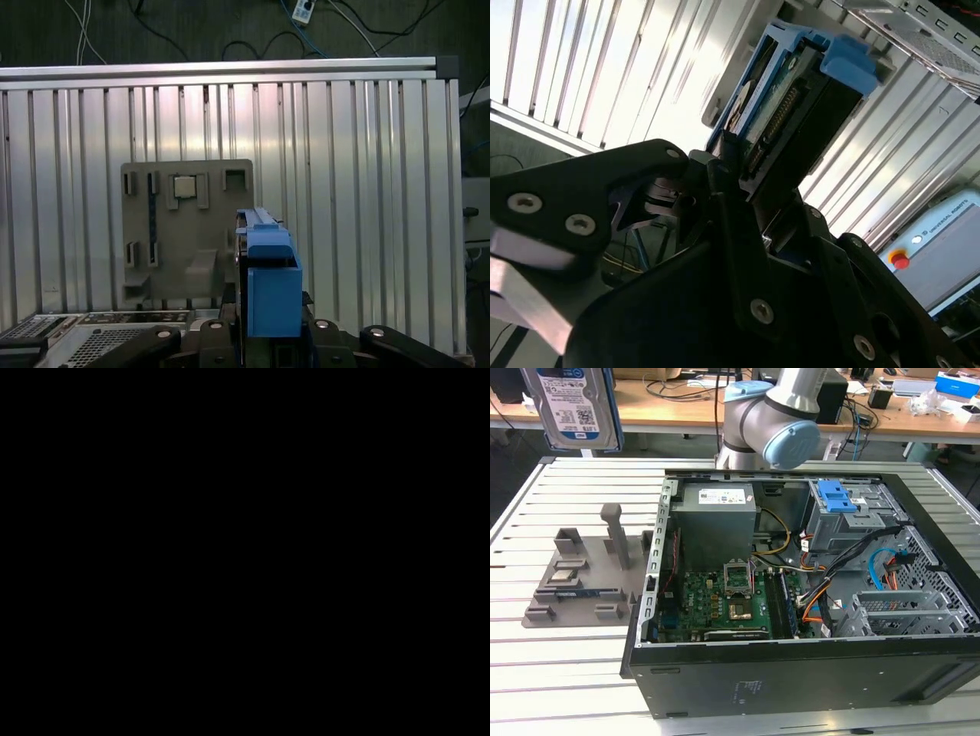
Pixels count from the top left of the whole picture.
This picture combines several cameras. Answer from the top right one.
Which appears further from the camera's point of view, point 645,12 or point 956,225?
point 956,225

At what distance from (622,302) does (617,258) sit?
185.0 centimetres

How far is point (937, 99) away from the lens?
0.463m

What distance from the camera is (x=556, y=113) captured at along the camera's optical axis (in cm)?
49.1

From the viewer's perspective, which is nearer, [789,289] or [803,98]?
[789,289]

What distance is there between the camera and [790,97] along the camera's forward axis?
0.113 meters

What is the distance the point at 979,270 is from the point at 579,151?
805 mm

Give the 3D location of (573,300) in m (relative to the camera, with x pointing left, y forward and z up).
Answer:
(0.034, 0.064, -0.025)

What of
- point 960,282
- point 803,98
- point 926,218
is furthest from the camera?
point 960,282

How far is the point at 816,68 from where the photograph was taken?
10.6cm

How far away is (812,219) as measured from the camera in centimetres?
11.9

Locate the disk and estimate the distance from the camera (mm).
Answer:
(785, 100), 116 mm

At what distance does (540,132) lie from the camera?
50.6cm

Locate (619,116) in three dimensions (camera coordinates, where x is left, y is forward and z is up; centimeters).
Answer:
(18.4, 49.1, 10.8)

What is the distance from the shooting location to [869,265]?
0.108 meters

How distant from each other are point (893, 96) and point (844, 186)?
0.169m

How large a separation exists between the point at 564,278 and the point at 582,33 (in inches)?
18.43

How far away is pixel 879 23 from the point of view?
13.93 inches
